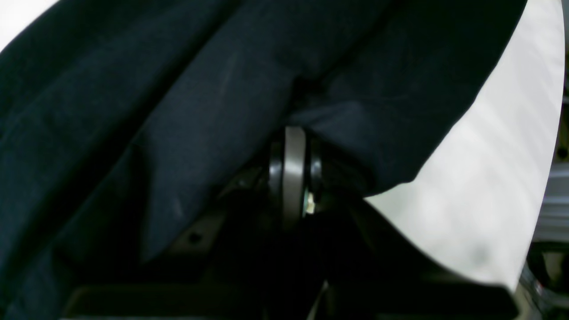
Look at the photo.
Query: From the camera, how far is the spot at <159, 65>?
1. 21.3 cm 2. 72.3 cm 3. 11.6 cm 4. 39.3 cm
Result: 3
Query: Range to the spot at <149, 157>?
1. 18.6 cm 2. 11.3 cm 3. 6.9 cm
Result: 2
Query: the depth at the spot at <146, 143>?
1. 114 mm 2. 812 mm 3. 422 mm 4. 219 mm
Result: 1
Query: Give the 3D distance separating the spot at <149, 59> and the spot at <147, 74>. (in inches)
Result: 0.3 in
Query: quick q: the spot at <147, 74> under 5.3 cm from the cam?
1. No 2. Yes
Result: 1
